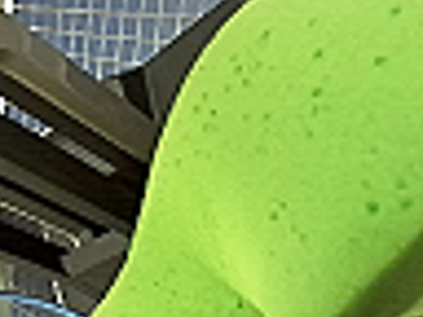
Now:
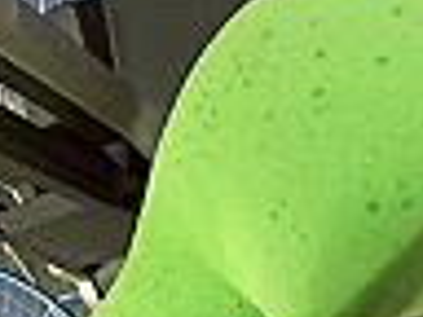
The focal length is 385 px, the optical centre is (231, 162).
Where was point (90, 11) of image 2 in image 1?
[133, 77]
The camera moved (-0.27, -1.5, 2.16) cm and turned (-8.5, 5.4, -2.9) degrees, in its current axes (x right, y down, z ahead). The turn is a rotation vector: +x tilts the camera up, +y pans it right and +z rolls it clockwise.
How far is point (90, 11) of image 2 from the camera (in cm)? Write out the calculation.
In image 1: (133, 77)
Lens distortion: small
With the camera's turn undone = (133, 77) rotated by (8.5, -5.4, 2.9) degrees = (94, 5)
Parallax in y = 5 − 11 = -6 px, too small to triangulate
Depth by eye ≈ 47.1 cm
